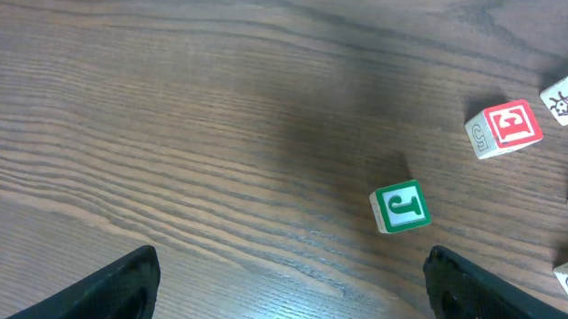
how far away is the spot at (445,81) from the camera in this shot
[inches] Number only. 9.4
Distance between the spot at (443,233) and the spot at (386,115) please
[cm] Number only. 10.0
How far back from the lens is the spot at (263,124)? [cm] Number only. 25.3
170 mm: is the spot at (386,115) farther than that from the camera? Yes
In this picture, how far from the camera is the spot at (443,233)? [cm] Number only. 21.4
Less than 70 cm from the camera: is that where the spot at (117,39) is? Yes
